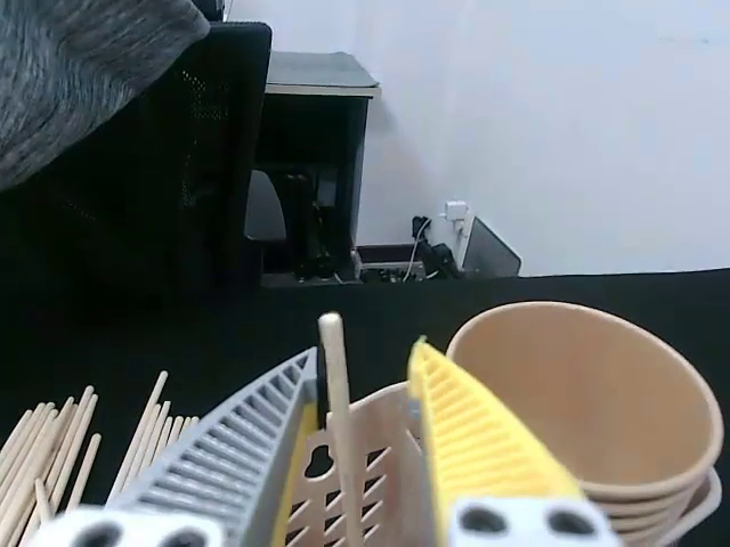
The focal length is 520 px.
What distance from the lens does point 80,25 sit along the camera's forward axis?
27.9 cm

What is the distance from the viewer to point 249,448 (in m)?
0.09

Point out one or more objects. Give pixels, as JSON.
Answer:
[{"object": "single chopstick", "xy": [333, 370]}]

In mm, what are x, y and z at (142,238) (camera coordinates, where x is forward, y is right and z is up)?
(537, -217, 29)

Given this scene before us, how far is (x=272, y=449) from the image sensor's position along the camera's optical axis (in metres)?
0.09

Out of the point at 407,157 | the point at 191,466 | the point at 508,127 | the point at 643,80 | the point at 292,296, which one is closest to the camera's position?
the point at 191,466

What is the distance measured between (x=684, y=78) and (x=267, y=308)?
27.48 inches

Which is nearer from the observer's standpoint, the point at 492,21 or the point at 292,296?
the point at 292,296

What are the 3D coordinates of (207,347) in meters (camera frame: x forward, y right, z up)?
(0.437, -0.122, -0.067)

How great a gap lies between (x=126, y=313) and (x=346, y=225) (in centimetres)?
115.0

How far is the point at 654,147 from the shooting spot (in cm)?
82.0

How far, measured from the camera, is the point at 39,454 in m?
0.33

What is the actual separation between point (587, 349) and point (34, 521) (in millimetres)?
310

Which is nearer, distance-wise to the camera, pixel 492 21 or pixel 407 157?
pixel 492 21

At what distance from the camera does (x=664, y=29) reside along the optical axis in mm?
778

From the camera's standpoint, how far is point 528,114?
1117mm

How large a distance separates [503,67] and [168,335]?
1.03 metres

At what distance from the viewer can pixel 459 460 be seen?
90 mm
